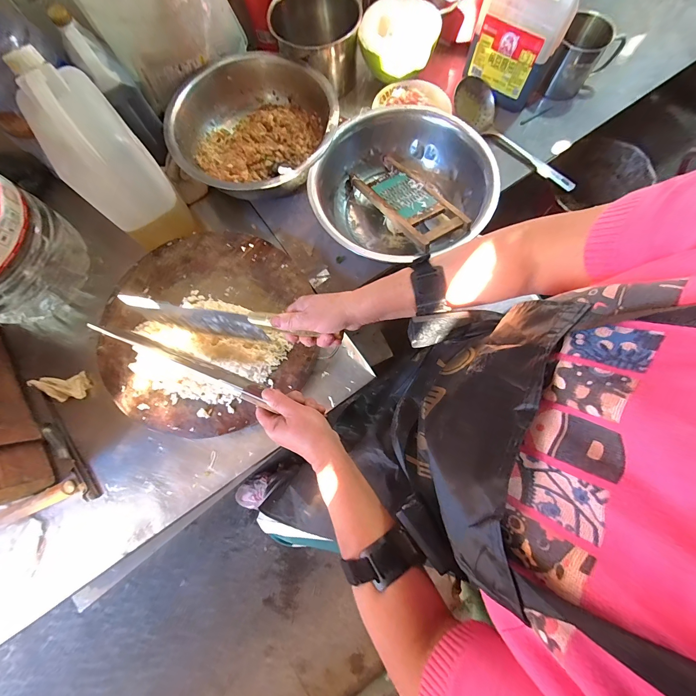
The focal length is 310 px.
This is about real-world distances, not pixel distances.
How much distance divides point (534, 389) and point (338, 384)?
41.2 centimetres

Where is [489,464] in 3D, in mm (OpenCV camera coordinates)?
(92, 76, 203)

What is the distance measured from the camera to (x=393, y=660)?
0.854ft

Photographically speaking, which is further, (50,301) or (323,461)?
(50,301)

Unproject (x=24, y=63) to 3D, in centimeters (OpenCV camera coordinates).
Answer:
(-44.9, -39.5, 43.3)

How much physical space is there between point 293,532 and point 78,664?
1.036 m

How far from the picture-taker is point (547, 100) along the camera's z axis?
2.366 ft

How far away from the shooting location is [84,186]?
1.527 feet

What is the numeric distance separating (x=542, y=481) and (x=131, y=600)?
4.285 ft

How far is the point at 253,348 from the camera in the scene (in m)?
0.524

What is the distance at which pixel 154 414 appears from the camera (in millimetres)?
540

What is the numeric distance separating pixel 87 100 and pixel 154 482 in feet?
2.053

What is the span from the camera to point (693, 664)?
11.9cm

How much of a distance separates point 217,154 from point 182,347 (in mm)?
462

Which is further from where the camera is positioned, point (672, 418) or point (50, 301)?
point (50, 301)

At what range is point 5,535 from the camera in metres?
0.534

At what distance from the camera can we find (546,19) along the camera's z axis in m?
0.583

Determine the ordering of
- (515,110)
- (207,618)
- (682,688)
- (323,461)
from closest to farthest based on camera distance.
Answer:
1. (682,688)
2. (323,461)
3. (515,110)
4. (207,618)

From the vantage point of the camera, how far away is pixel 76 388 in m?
0.594

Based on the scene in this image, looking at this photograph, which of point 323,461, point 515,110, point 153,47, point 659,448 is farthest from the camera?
point 515,110

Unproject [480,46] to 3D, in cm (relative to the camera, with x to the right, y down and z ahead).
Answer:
(28.4, -64.6, 66.7)

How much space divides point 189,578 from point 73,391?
2.426 ft

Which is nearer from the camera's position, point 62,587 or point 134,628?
point 62,587
